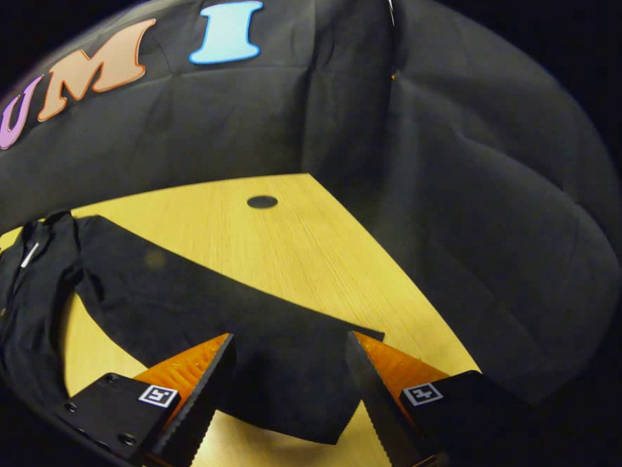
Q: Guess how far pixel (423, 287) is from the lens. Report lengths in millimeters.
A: 704 mm
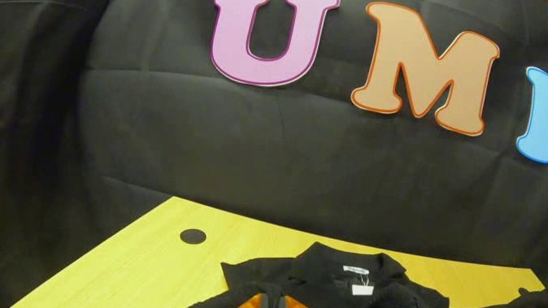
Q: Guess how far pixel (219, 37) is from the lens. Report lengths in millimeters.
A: 564 mm
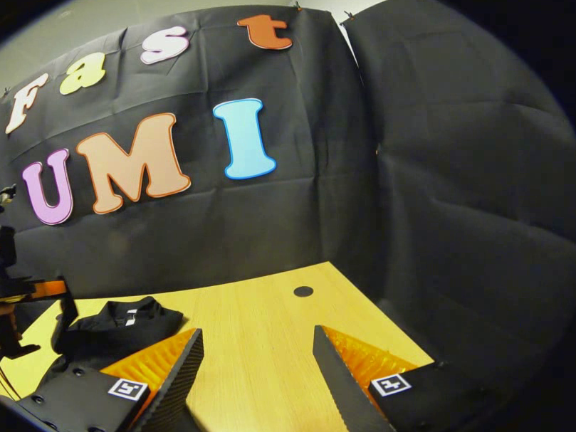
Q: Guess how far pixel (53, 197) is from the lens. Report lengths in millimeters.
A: 513 mm
